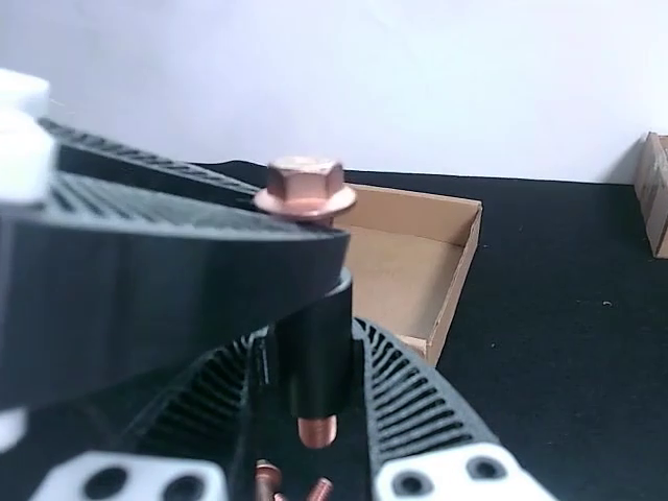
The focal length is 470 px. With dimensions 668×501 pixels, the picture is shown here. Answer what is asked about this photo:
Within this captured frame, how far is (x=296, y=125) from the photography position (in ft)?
1.644

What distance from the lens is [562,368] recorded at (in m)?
0.290

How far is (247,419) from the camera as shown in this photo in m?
0.093

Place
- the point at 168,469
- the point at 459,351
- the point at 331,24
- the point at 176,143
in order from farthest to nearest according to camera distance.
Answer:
the point at 176,143, the point at 331,24, the point at 459,351, the point at 168,469

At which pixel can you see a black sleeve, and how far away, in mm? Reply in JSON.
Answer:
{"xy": [314, 359], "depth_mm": 116}

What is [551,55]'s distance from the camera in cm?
39.6

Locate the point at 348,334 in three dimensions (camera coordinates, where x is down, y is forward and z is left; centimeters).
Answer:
(2.3, 11.8, -0.5)

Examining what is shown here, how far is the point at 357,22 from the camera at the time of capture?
42.5 centimetres

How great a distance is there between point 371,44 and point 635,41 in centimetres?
21.3

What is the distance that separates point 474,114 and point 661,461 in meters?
0.311

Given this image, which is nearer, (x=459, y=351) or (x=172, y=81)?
(x=459, y=351)

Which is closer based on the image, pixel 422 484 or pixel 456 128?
pixel 422 484

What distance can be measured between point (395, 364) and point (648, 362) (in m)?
0.254

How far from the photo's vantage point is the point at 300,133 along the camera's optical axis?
1.658 ft

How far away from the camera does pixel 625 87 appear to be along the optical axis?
39.2 cm

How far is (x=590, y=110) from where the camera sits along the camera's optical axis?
0.411m

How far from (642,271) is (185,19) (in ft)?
1.486

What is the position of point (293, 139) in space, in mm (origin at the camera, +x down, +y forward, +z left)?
(-112, 512, 38)
